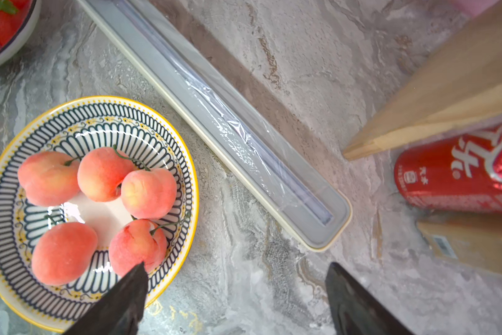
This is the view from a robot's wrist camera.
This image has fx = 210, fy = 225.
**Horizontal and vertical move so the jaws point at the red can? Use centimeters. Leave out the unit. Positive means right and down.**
17.9, -0.5

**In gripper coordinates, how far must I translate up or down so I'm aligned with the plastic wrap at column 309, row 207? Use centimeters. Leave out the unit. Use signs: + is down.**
2.5

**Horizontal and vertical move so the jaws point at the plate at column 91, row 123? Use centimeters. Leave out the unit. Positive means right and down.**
-16.2, -1.4

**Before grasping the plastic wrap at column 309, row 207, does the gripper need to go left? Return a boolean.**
False

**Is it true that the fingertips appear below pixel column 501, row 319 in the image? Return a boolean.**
False

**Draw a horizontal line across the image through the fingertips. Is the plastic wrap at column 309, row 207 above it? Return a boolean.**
True

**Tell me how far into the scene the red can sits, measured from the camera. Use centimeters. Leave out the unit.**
16.0

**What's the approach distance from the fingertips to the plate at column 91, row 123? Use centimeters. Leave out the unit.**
16.1

